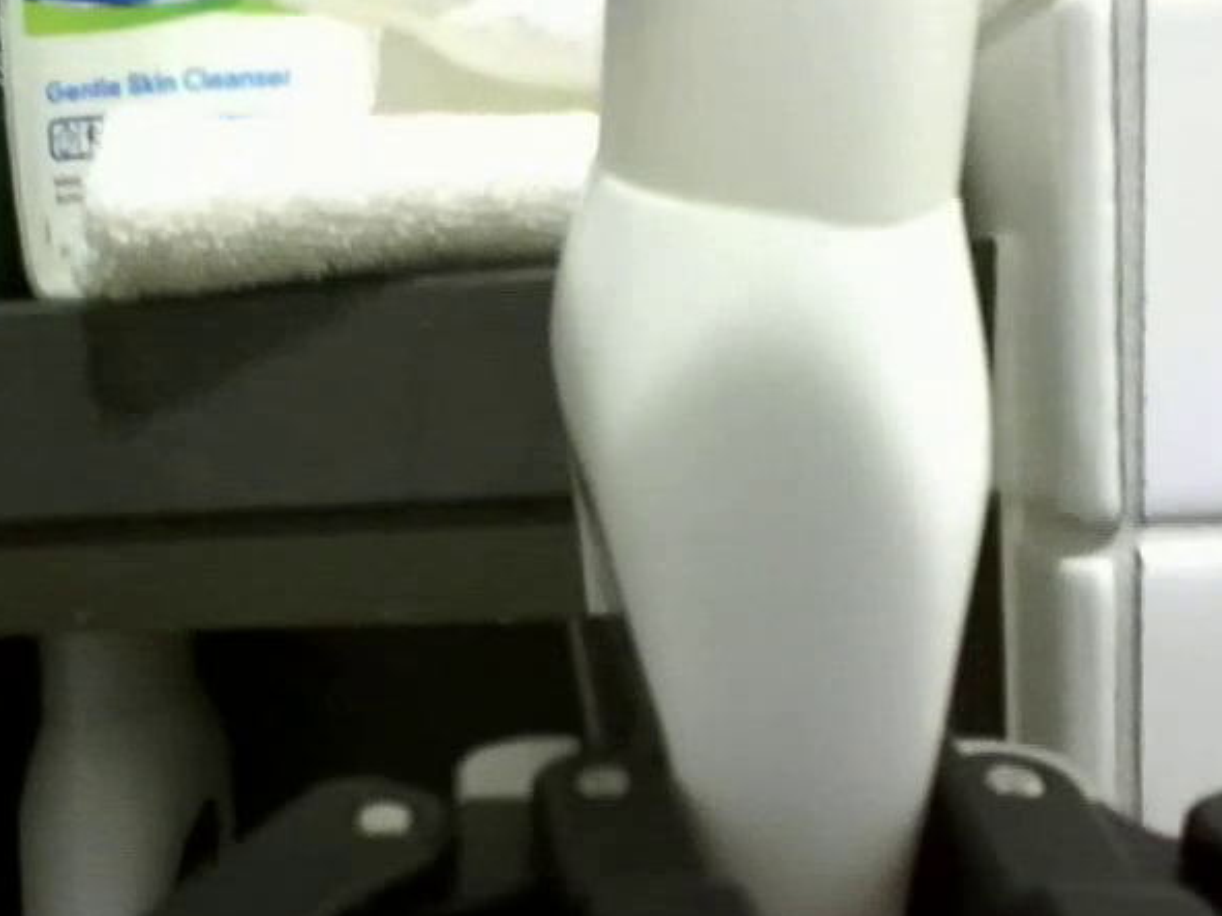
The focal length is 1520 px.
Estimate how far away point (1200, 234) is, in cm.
20.5
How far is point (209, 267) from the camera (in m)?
0.244
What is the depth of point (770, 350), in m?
0.127
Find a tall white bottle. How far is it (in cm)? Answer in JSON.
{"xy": [768, 331], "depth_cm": 12.7}
